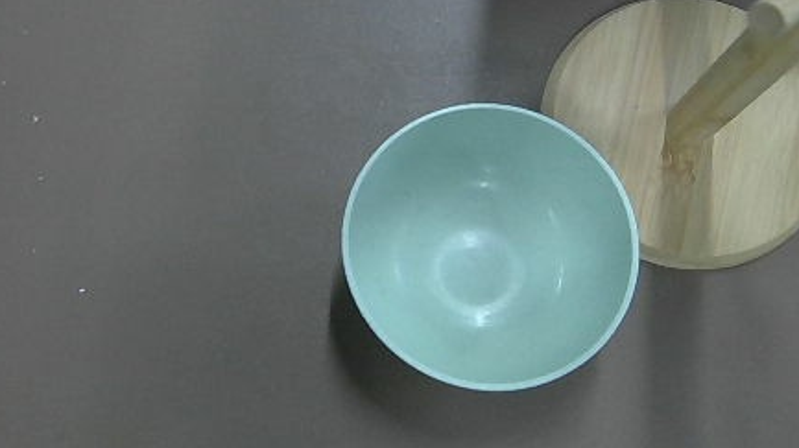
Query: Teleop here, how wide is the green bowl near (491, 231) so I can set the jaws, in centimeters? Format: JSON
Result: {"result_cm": 13.4}
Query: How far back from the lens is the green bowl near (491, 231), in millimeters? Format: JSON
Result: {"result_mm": 436}
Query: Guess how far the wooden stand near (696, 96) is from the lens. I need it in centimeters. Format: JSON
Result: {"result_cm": 40.4}
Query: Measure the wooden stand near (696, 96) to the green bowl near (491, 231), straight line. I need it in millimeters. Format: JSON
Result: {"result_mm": 116}
